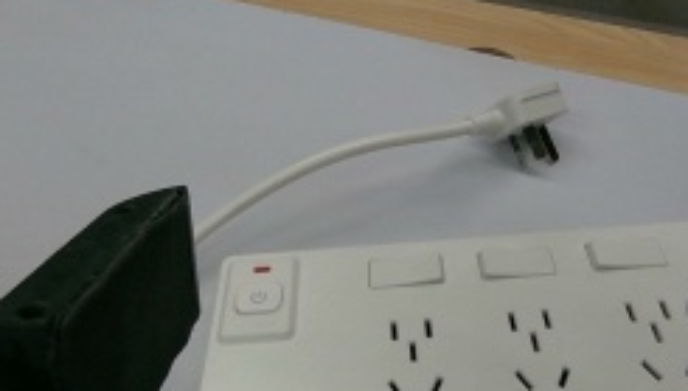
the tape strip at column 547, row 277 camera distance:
not in this picture
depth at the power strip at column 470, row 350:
217 mm
